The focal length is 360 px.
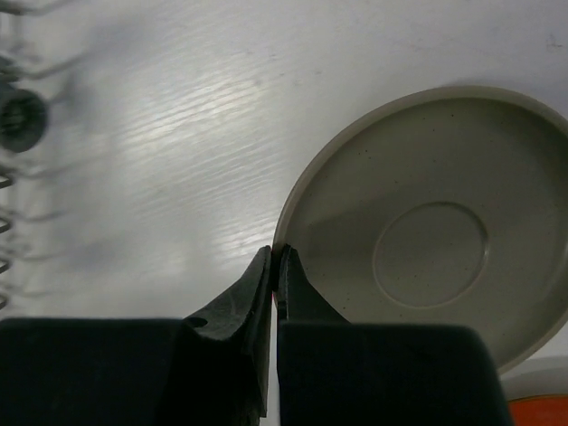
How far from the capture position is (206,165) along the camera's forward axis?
183 mm

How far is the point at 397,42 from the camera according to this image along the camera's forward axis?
0.148 m

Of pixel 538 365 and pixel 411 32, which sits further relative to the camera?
pixel 538 365

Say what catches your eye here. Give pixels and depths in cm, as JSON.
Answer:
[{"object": "pale grey round plate", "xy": [429, 233], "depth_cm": 15.6}]

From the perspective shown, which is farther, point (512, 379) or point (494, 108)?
point (512, 379)

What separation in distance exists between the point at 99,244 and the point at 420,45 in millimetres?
201

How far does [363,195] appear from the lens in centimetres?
14.6

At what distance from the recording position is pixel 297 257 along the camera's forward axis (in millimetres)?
129

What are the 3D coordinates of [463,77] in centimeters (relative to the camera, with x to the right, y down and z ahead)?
(7.6, -5.8, 14.8)

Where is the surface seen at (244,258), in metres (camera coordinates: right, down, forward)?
(-0.022, 0.025, 0.198)

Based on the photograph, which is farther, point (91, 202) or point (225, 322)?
point (91, 202)

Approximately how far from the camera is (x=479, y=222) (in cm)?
15.3

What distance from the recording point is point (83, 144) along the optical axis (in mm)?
192

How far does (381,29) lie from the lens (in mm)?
148

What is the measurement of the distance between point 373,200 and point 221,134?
81 mm

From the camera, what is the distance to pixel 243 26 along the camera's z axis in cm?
15.8

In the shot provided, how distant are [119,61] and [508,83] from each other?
0.582ft

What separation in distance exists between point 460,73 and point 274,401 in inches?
5.76
